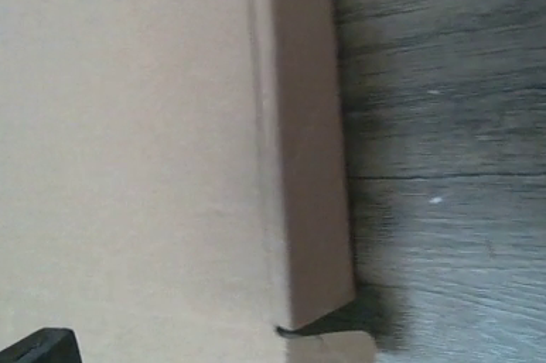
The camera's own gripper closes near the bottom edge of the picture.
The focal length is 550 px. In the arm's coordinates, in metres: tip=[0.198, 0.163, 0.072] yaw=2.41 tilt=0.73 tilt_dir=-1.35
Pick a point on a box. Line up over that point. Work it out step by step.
Box: pixel (133, 102)
Spot straight below the gripper: (451, 286)
Offset right in the picture ≈ -0.083 m
Offset up in the picture ≈ 0.049 m
Picture right, in the arm's axes = (cos(yaw), sin(yaw)) = (cos(2.41), sin(2.41)) = (-0.744, 0.668)
Picture up, in the arm's axes = (-sin(yaw), cos(yaw)) = (-0.668, -0.744)
Move = offset right · picture right + offset up · picture up = -0.083 · (-0.744, 0.668) + 0.049 · (-0.668, -0.744) = (0.029, -0.092) m
Goal = tip + move = (0.198, 0.163) + (0.029, -0.092) = (0.227, 0.071) m
Distance to move = √(0.029² + (-0.092)²) = 0.096 m
Lined up to begin with (within 0.02 m)? 0.096 ≥ 0.02, so no
